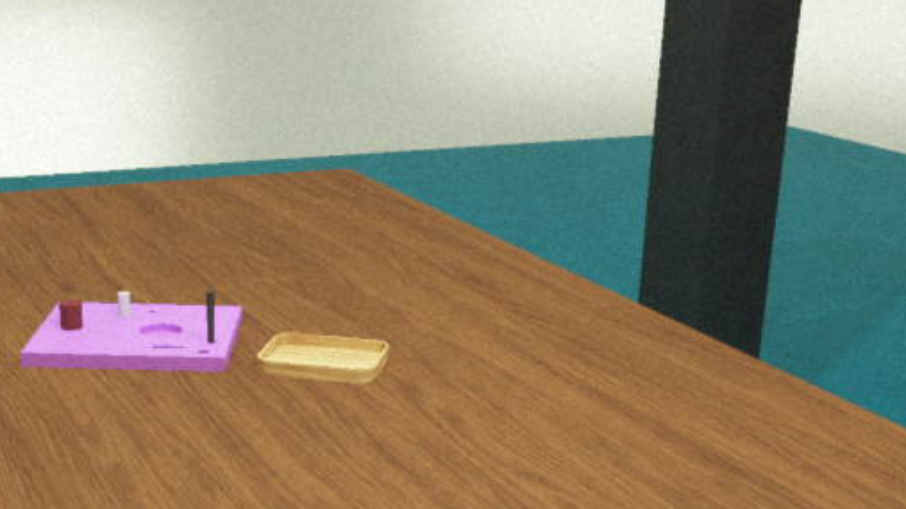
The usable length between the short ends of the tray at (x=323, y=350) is 8 centimeters.
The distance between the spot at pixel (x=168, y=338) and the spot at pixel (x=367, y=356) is 14 centimeters.
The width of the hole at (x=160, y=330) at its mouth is 3 centimeters.
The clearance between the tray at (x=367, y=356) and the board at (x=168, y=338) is 2 centimeters.
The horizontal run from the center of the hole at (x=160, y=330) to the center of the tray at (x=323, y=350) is 12 centimeters.
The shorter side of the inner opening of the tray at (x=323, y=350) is 6 centimeters.
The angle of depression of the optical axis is 15°.
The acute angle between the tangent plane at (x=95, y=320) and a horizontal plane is 0°.
